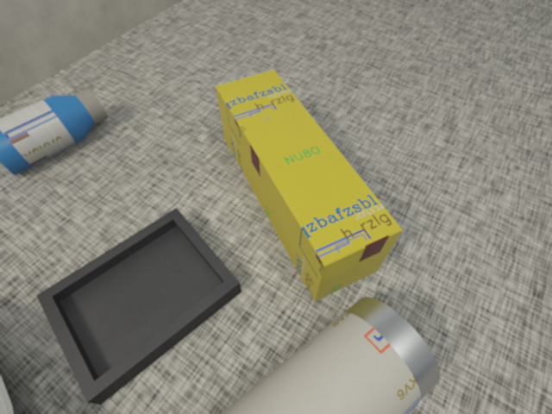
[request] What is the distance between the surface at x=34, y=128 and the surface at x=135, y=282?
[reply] 16.0 cm
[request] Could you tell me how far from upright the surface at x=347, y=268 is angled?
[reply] 0 degrees
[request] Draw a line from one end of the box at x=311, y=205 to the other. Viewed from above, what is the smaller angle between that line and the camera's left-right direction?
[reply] 64 degrees
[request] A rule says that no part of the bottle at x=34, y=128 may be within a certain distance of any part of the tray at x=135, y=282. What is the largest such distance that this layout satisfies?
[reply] 12.1 cm
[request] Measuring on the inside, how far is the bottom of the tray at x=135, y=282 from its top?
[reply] 1.0 cm
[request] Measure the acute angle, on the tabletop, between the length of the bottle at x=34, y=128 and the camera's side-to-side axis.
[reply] 44 degrees
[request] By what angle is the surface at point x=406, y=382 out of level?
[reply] 35 degrees
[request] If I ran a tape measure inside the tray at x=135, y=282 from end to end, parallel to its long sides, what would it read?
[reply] 9.0 cm
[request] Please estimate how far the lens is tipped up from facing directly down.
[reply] 34 degrees
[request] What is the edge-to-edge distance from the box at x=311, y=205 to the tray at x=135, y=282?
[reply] 4.2 cm
